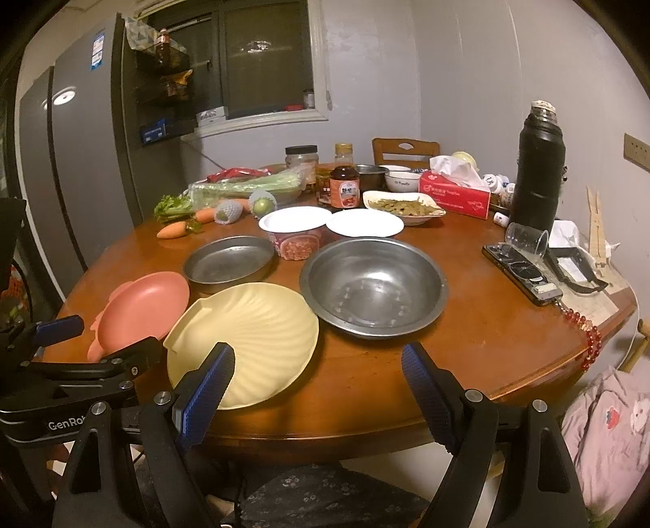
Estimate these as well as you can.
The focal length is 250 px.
**Question:** Determine whether the yellow plate at (244,341) is positioned at a distance of less than 0.54m from the camera.
**Answer:** Yes.

**Question:** Determine whether the steel bowl at (374,284) is positioned at a distance of less than 0.5m from the camera.
**Answer:** Yes.

**Question:** Determine whether the pink plate at (142,309) is positioned at a distance of less than 0.4m from the camera.
**Answer:** Yes.

**Question:** Determine whether the pan at (230,262) is positioned at a distance of less than 0.6m from the camera.
**Answer:** Yes.

**Question:** Determine whether the point at (372,194) is positioned at a distance of less than 0.89m from the camera.
**Answer:** Yes.

**Question:** Determine whether the point at (199,202) is positioned at a distance of less than 0.2m from the camera.
**Answer:** No.

**Question:** How far is the point at (281,423) from where the picture was taken? Give it in m. Tell me briefly.
**Answer:** Close to 0.166m.

**Question:** Give me the range from the camera to the point at (251,384). Give it in m. Tell me briefly.
**Answer:** Around 0.186m.

